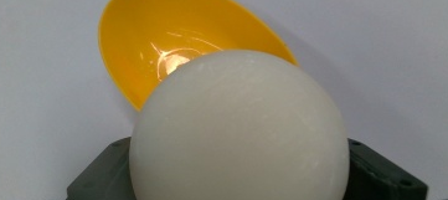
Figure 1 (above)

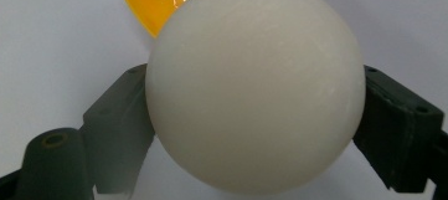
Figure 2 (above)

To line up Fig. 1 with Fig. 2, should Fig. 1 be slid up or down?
Up
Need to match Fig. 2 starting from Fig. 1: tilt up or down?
Down
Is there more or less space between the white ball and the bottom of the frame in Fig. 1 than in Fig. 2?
Less
